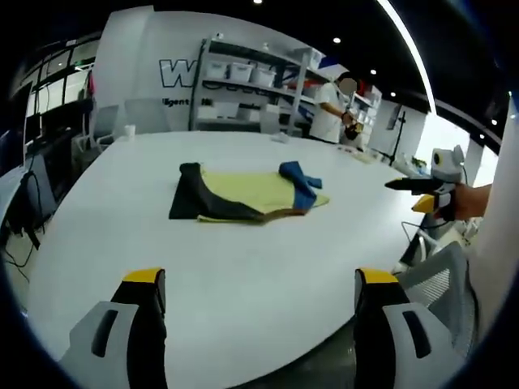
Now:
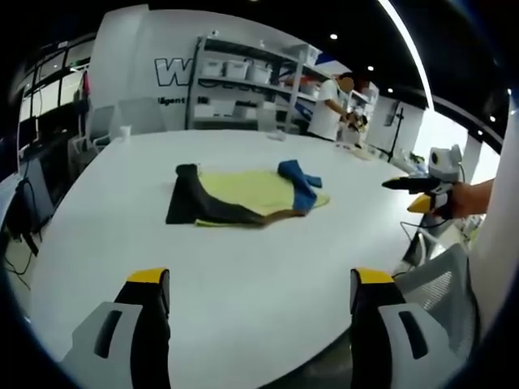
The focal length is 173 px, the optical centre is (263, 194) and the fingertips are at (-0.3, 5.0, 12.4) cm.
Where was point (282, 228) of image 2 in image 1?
[283, 226]
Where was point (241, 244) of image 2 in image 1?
[241, 240]
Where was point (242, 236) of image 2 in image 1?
[244, 232]
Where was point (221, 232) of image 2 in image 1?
[223, 229]
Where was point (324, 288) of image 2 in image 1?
[324, 285]
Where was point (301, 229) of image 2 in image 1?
[301, 228]
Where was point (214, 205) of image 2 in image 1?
[216, 202]
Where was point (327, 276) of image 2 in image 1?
[326, 274]
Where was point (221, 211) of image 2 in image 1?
[223, 208]
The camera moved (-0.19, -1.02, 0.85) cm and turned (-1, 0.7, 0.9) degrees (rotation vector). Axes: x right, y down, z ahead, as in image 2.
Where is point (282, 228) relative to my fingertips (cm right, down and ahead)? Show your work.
In image 1: (283, 226)
Lens distortion: small
Without the rotation = (283, 226) rotated by (1, -0.7, -0.9) degrees = (281, 223)
Shift in y = 223 − 228 = -5 px, too small to triangulate
Estimated depth ≈ 35.1 cm
Right of the camera ≈ 4.0 cm
Down from the camera ≈ 7.1 cm
Offset = (right, down, depth) − fingertips = (4.0, 7.1, 35.1) − (-0.3, 5.0, 12.4) = (4.3, 2.1, 22.7) cm
Between the fingers? no
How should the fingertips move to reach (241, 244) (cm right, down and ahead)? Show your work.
In image 1: (241, 240)
Lens distortion: small
Without the rotation = (241, 240) rotated by (1, -0.7, -0.9) degrees = (240, 237)
Shift in y = 237 − 244 = -7 px, too small to triangulate
Estimated depth ≈ 29.5 cm
Right of the camera ≈ -3.9 cm
Down from the camera ≈ 8.8 cm
Offset = (right, down, depth) − fingertips = (-3.9, 8.8, 29.5) − (-0.3, 5.0, 12.4) = (-3.6, 3.8, 17.1) cm
Between the fingers? no
